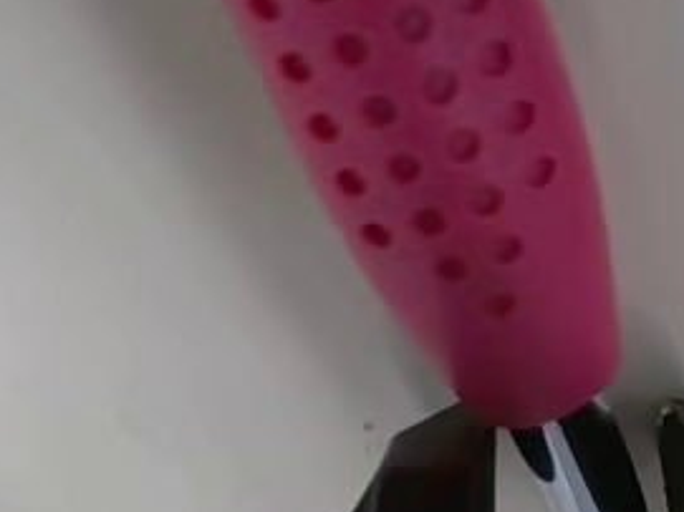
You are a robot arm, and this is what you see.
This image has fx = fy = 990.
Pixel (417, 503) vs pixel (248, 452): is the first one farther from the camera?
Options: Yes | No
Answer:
No
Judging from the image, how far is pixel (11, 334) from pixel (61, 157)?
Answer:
2.1 cm.
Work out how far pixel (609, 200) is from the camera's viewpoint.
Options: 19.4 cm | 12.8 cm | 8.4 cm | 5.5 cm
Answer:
8.4 cm
